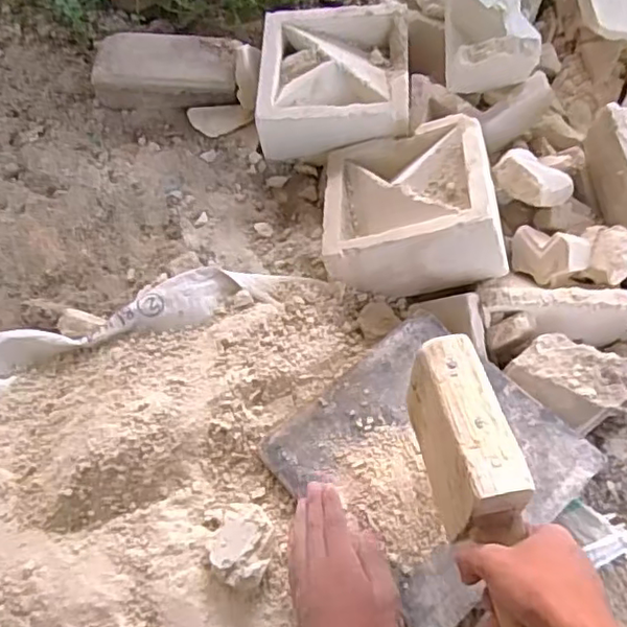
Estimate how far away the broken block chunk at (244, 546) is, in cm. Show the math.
Opposite edges: (241, 503), (241, 589)
Real span ≈ 8.0 cm
Span in the image = 589 - 503 = 86 px
Focal length ≈ 640 px
Depth = focal length × real span / span in the image = 640 × 8.0 / 86 = 59.5 cm
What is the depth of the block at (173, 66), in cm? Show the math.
Opposite edges: (91, 70), (235, 75)
Real span ≈ 21.2 cm
Span in the image = √((235 - 91)² + (75 - 70)²) = 144 px
Depth = focal length × real span / span in the image = 640 × 21.2 / 144 = 94.2 cm
